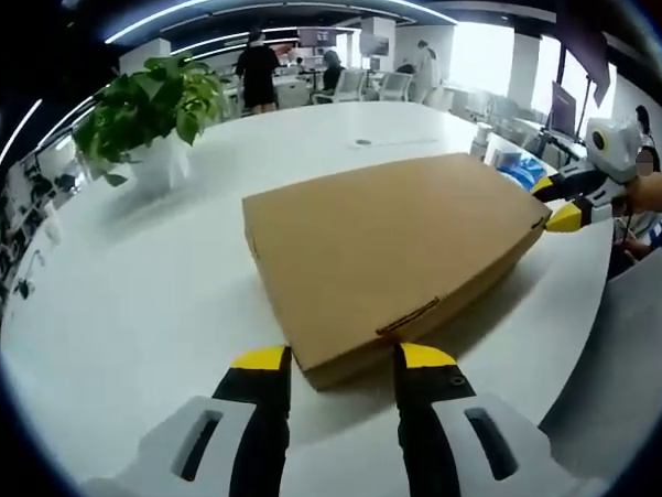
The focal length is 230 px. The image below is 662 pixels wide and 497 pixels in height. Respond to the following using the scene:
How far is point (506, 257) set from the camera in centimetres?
13.7

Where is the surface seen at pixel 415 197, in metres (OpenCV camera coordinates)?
(0.067, -0.040, 0.173)

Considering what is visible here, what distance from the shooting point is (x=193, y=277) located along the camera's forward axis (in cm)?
24.7

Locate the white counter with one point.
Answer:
(128, 289)

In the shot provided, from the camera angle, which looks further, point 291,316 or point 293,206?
point 293,206

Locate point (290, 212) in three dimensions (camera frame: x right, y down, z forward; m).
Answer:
(-0.029, -0.026, 0.163)

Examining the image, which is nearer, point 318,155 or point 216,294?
point 216,294

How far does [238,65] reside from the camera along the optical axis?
1785 millimetres

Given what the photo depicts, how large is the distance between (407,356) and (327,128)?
2.196ft

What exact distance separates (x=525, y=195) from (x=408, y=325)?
0.216 meters

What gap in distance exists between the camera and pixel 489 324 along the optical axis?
187 mm

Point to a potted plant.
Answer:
[150, 119]

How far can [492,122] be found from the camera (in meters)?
3.091

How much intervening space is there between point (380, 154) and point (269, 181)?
246 mm

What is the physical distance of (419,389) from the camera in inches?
2.68

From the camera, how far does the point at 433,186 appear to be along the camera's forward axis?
0.185 metres

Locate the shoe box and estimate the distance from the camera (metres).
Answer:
[391,258], 0.131 metres

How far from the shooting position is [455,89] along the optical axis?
3278mm

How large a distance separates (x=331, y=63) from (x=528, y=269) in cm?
279.6

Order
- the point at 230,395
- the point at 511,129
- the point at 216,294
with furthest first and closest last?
the point at 511,129, the point at 216,294, the point at 230,395
